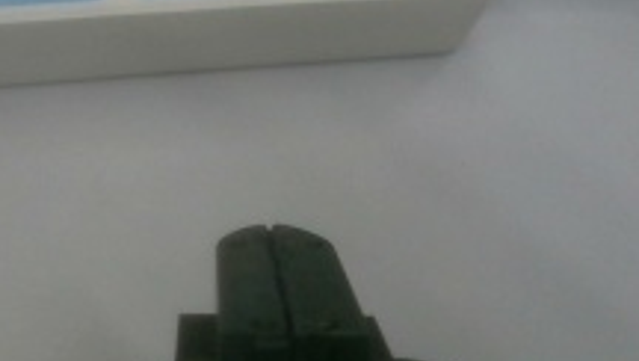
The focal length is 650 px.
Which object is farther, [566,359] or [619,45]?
[619,45]

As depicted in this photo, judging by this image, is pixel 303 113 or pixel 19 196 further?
pixel 303 113

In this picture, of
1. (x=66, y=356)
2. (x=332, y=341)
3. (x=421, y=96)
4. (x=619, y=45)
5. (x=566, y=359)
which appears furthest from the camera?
(x=619, y=45)

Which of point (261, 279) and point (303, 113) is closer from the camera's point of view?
point (261, 279)

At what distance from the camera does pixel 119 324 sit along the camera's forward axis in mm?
161

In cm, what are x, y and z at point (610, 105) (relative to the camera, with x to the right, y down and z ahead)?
(9.4, -2.4, 23.3)

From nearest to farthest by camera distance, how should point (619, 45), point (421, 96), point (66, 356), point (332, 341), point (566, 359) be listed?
point (332, 341) < point (66, 356) < point (566, 359) < point (421, 96) < point (619, 45)

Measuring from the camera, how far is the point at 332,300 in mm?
86

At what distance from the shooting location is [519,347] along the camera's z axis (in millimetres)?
184

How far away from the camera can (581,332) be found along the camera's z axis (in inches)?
7.49

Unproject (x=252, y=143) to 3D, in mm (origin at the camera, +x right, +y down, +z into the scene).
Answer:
(-21, -11, 196)

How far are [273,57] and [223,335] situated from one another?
5.48 inches

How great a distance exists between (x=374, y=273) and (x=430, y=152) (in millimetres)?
46

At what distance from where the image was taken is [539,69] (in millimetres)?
234

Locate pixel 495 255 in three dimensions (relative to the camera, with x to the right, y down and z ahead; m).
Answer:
(0.050, 0.022, 0.196)

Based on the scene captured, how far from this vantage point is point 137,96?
19.5 centimetres

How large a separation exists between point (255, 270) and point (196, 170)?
0.329 feet

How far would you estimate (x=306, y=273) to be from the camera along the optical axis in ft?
0.303

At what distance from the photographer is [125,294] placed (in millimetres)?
165

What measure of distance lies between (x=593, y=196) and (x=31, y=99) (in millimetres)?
175

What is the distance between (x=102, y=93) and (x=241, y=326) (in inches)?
5.33

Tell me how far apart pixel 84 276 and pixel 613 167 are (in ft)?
0.546

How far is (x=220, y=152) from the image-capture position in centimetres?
19.2
